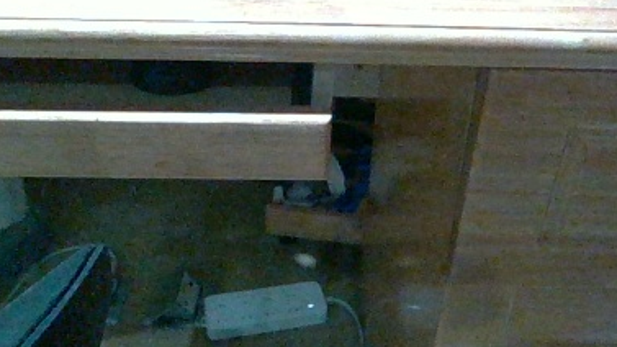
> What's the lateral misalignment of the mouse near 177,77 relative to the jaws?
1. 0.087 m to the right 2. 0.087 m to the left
2
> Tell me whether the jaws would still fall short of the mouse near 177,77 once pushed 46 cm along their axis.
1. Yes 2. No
2
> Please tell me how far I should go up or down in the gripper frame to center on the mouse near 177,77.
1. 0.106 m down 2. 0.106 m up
1
